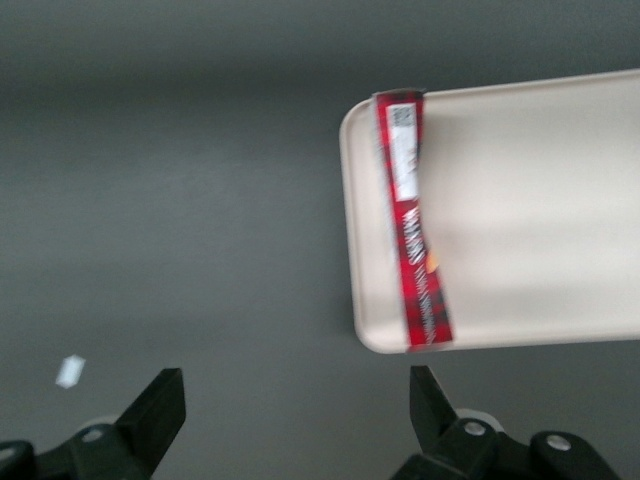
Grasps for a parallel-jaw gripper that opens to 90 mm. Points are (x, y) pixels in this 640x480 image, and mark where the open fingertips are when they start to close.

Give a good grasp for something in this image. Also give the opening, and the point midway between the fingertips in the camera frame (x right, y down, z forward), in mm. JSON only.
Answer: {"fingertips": [[373, 223], [429, 215]], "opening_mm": 49, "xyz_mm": [68, -22, 335]}

